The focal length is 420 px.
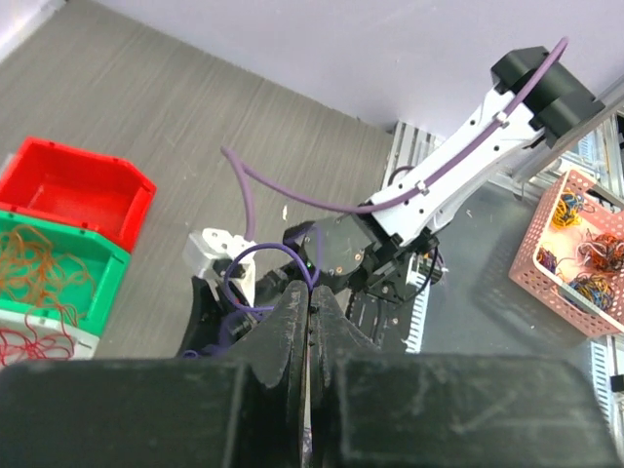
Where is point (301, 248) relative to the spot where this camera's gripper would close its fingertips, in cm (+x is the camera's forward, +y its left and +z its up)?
(23.0, 0.7, 0.6)

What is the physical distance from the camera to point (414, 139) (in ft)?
2.954

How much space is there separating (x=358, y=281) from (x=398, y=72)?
1.688 feet

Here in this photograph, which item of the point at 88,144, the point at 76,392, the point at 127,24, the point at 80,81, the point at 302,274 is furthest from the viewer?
the point at 127,24

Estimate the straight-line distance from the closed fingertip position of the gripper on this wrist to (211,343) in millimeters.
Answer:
308

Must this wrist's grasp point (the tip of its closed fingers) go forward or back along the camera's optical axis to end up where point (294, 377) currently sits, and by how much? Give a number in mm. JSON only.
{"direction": "back", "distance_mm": 71}

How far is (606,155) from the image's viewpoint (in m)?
1.051

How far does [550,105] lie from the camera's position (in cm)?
38.4

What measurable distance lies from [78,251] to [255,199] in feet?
0.939

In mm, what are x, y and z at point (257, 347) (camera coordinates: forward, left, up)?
(85, 11, -23)

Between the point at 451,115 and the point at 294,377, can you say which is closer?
the point at 294,377

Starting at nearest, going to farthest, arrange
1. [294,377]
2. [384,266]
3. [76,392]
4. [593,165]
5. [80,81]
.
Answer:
[76,392] < [294,377] < [384,266] < [80,81] < [593,165]

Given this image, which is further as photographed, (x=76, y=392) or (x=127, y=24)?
(x=127, y=24)

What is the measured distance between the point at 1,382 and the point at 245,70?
0.910 meters

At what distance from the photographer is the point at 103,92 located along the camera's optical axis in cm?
75.3

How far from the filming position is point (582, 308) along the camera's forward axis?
0.731 m

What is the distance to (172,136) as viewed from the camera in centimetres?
74.9

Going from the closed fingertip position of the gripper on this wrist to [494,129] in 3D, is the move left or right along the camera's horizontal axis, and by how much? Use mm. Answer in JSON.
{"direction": "right", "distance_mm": 174}

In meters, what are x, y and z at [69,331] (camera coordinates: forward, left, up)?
(0.508, 0.294, -0.119)

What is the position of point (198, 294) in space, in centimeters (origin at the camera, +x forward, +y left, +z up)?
(41.0, 11.0, -5.9)

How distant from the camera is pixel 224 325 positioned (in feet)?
1.224

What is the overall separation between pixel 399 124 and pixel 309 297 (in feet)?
2.775

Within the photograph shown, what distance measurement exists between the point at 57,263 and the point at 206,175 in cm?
26.8

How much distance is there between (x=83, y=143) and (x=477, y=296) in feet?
2.407

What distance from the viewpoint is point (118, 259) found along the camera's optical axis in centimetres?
58.4

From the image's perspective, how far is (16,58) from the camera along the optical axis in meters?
0.736
